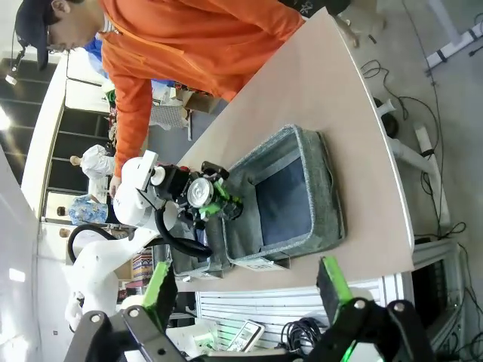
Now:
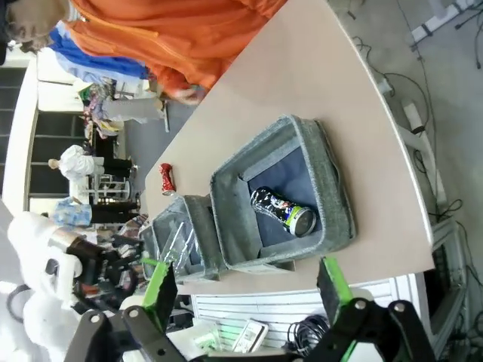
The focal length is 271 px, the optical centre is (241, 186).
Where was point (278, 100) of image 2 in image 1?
[288, 113]
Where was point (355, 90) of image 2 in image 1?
[354, 106]
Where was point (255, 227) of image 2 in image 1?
[258, 227]
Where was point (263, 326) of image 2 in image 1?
[260, 326]
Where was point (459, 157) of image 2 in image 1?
[466, 180]
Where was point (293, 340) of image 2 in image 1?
[285, 341]
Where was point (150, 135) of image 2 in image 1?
[172, 142]
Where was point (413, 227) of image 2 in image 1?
[396, 230]
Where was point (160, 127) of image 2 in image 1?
[183, 135]
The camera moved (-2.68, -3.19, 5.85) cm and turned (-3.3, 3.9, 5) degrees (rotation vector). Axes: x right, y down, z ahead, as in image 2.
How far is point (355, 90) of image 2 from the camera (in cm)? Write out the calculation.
Match in image 1: (354, 106)
Lens distortion: too large to triangulate
Depth by eye ≈ 40.3 cm
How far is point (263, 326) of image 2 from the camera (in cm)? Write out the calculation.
Match in image 1: (260, 326)
Lens distortion: too large to triangulate
Depth by eye ≈ 77.5 cm
